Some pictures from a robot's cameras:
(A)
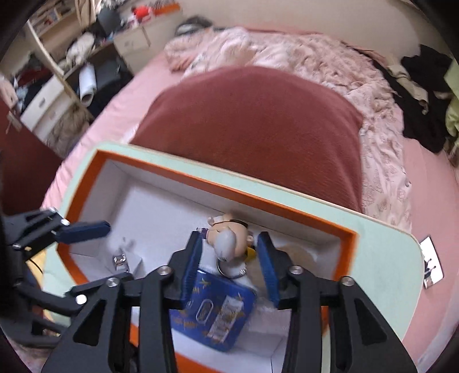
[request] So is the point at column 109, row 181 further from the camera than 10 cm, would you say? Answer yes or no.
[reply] yes
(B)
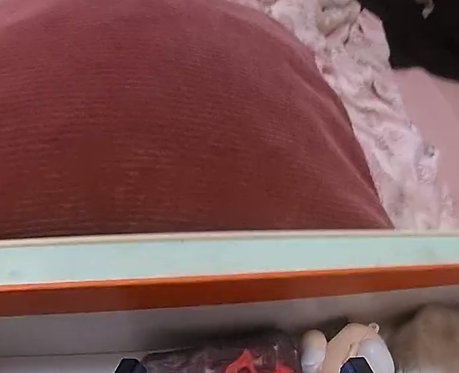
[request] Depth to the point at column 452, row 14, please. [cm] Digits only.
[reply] 88.1
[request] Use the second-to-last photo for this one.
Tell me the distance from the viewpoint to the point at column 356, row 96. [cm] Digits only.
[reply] 37.2
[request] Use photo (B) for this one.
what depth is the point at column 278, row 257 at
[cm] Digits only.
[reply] 11.6
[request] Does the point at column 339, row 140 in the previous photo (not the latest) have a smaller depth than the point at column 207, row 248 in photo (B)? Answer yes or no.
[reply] no
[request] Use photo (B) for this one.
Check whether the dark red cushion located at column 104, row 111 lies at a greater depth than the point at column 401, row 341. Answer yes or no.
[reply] yes
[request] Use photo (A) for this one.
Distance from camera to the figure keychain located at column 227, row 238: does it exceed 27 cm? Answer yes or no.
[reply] no
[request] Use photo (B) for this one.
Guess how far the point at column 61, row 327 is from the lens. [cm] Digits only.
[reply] 11.2
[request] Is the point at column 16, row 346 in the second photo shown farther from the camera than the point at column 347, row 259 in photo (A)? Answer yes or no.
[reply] yes
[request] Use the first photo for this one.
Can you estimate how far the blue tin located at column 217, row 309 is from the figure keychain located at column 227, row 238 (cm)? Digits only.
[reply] 6.1
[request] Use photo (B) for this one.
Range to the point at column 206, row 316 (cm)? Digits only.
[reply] 12.1
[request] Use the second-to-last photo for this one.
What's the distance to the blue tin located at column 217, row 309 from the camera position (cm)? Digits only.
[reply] 11.7
